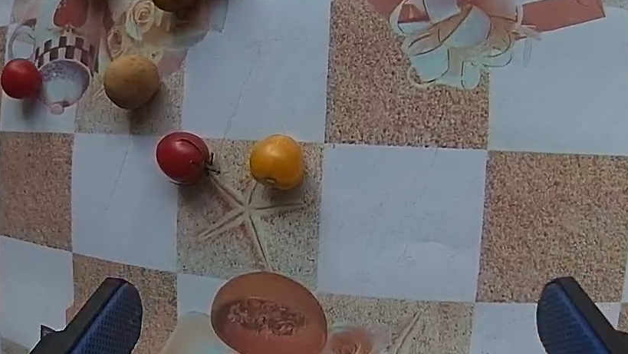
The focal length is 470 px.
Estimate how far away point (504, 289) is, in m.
0.179
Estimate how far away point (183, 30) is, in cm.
20.4
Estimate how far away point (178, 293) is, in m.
0.203
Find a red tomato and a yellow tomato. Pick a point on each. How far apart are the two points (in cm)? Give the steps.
Red tomato: at (182, 156), depth ≈ 18.4 cm
Yellow tomato: at (277, 162), depth ≈ 17.8 cm
Difference across the image ≈ 4.0 cm
Depth difference = 18.4 − 17.8 = 0.6 cm
Straight-line distance = √(difference across the image² + depth difference²) = √(4.0² + 0.6²) = 4.0 cm
